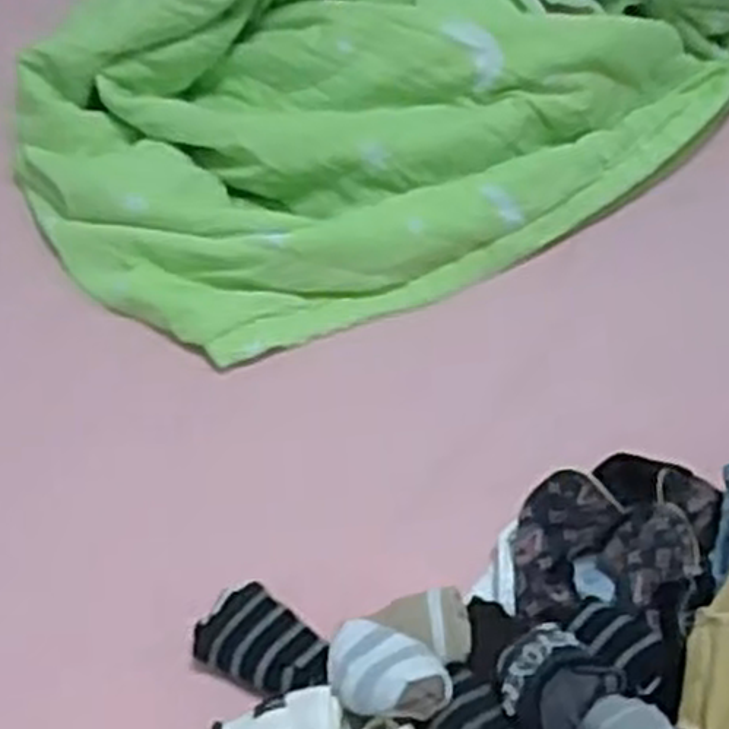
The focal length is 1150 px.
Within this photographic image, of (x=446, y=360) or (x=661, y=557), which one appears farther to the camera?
(x=446, y=360)

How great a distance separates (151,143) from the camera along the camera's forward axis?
101.5 cm

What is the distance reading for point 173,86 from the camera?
1052 millimetres

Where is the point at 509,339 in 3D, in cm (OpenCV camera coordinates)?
(12.0, -1.9, 95.4)

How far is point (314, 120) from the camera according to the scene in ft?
3.265

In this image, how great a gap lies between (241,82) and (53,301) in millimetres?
283

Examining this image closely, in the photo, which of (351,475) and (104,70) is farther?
(104,70)

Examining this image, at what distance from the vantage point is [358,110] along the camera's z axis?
99.9 centimetres

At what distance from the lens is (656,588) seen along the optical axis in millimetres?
791

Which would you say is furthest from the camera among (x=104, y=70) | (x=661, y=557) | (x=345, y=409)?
(x=104, y=70)

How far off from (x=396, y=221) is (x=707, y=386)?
29.4 centimetres

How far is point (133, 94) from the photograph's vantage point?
1015 mm

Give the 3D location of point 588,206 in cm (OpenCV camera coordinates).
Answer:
(19.6, -13.6, 102.5)

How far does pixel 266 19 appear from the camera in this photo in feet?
3.504

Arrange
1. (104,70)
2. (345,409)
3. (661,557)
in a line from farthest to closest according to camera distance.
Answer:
1. (104,70)
2. (345,409)
3. (661,557)

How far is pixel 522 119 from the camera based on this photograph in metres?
1.005

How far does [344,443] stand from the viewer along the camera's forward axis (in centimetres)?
89.7

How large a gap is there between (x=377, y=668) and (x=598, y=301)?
0.434 m

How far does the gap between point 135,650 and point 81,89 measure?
49.0 centimetres

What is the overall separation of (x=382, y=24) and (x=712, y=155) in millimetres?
331

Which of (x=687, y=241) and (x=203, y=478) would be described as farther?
(x=687, y=241)

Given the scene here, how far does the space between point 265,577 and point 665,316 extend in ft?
1.367

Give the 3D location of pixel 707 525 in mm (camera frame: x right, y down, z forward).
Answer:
(251, 118, 827)
